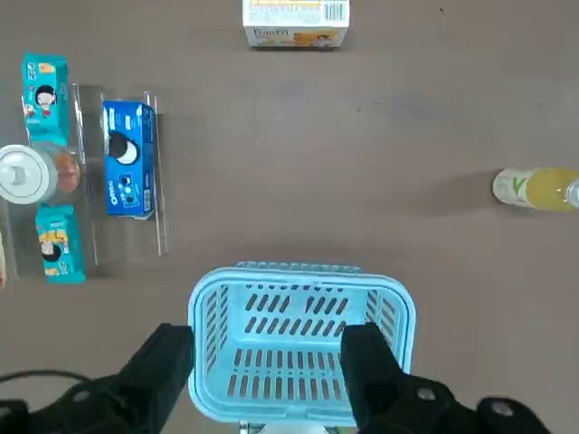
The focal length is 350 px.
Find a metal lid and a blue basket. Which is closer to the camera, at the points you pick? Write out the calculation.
Metal lid: pixel (23, 172), depth ≈ 45.5 cm
Blue basket: pixel (302, 297), depth ≈ 67.4 cm
Comparison: 45.5 < 67.4
Closer to the camera: metal lid
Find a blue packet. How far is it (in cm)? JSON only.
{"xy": [128, 161], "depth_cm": 54.6}
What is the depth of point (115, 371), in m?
0.695
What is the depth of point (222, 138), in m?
0.626
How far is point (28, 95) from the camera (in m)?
0.489
